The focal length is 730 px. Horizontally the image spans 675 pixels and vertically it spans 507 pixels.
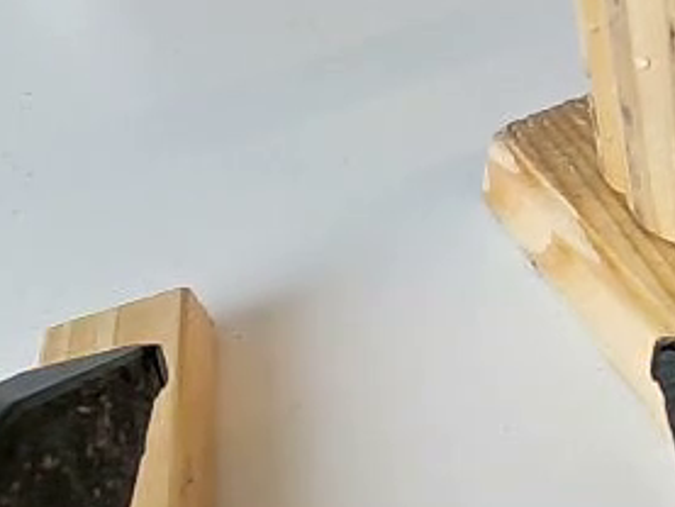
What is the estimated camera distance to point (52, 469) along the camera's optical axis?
0.074 metres

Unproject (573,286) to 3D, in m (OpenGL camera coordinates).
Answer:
(0.058, -0.008, -0.176)

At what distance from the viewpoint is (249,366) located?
18.8 centimetres

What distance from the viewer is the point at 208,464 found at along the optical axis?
0.535 ft

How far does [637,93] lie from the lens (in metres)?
0.136

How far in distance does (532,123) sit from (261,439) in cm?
10.6

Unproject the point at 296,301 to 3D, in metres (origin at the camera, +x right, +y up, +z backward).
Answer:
(-0.011, -0.013, -0.204)

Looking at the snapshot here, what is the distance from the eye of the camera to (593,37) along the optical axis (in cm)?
14.0

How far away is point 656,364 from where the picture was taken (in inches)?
3.80

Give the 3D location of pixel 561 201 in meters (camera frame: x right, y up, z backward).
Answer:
(0.053, 0.012, -0.171)

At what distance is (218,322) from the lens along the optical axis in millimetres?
202

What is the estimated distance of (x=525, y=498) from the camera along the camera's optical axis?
14.9 centimetres

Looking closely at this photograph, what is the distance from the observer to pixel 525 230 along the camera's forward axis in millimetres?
194
